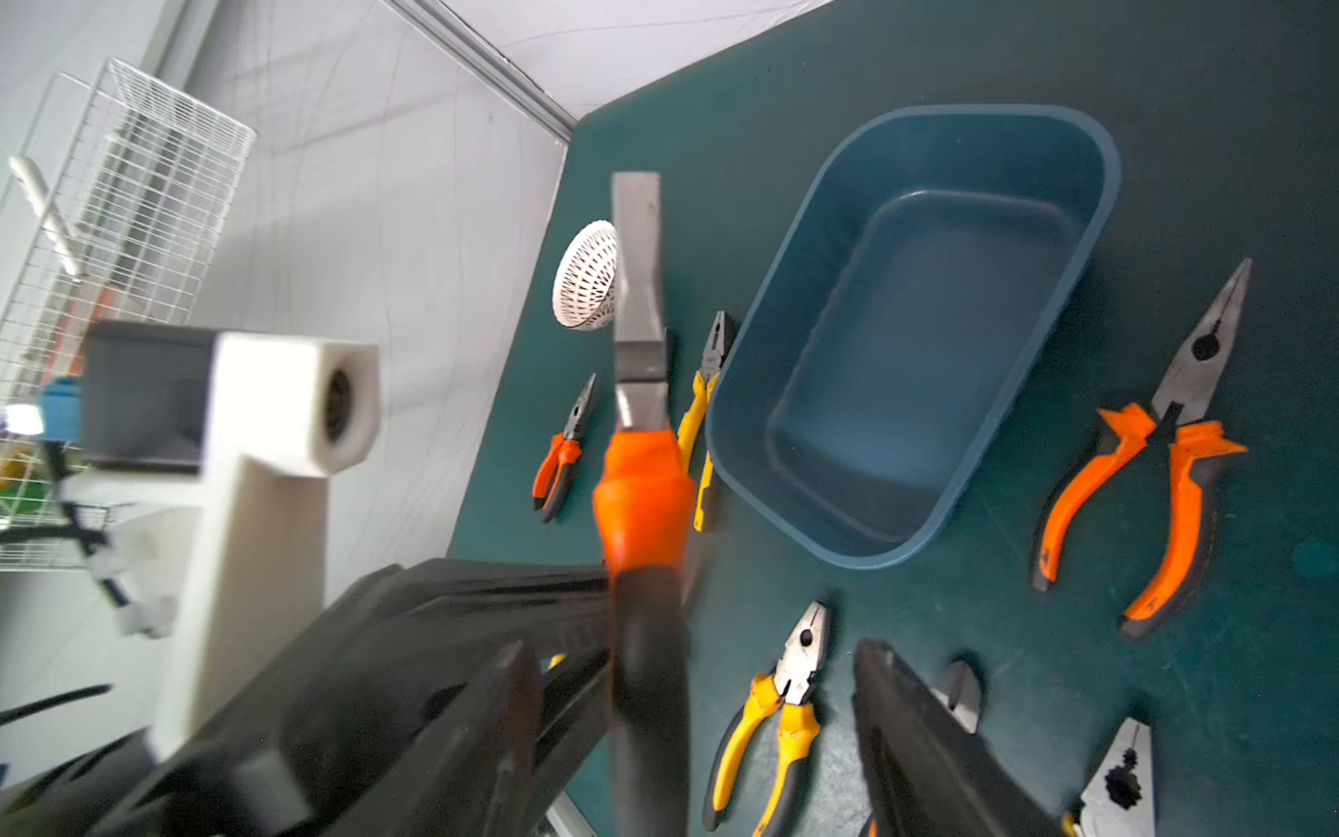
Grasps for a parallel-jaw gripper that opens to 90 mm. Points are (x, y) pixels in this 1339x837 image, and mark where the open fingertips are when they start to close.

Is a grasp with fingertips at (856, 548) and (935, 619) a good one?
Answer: No

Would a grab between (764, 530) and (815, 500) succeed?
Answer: No

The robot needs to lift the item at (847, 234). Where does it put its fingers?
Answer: [[977, 373], [1081, 423]]

